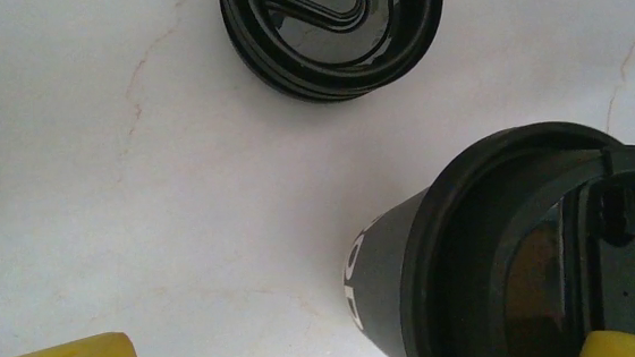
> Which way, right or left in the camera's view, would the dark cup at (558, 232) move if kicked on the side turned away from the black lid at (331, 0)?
left
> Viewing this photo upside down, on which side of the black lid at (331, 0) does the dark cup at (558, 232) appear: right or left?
left
